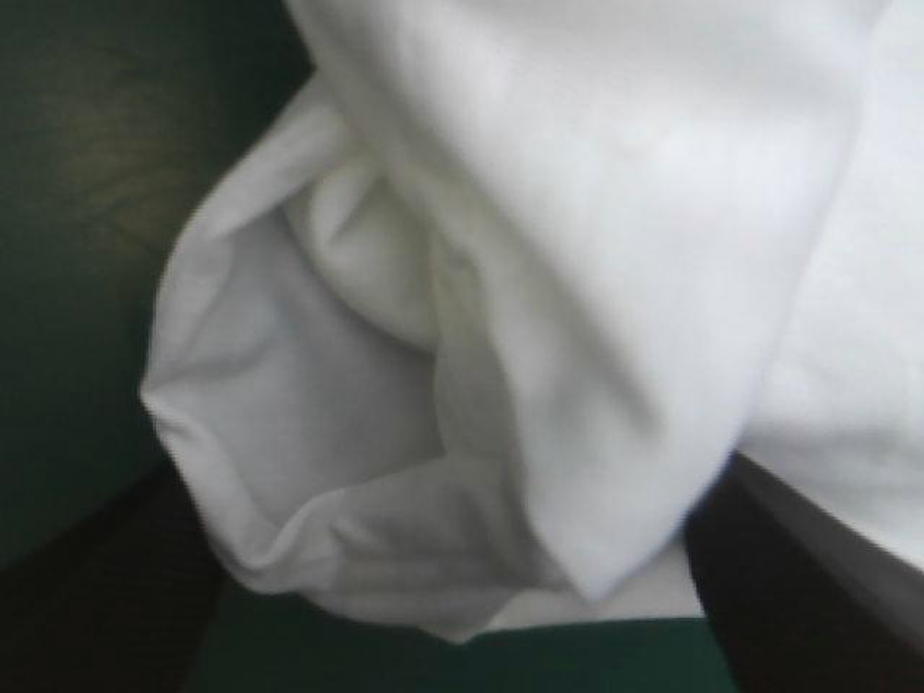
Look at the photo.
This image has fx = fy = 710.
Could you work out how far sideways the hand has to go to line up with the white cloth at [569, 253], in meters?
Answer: Right by 0.011 meters
